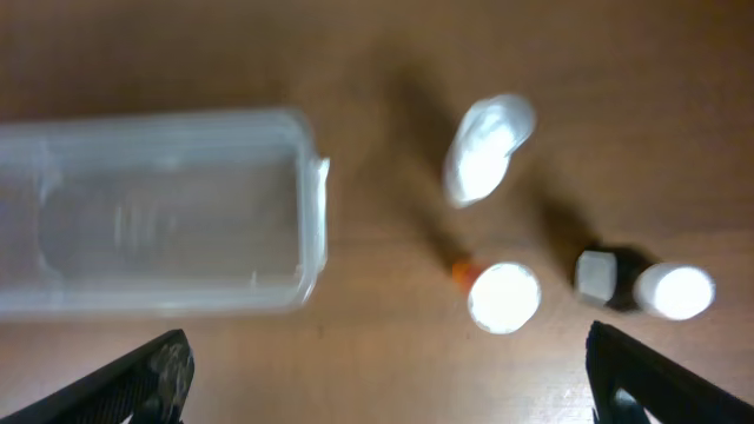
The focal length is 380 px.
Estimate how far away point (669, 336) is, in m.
0.327
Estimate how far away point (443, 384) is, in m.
0.340
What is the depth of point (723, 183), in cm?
33.1
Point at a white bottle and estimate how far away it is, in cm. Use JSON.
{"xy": [496, 128], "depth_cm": 21.4}
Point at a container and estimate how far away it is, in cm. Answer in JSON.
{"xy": [163, 205], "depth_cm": 36.8}
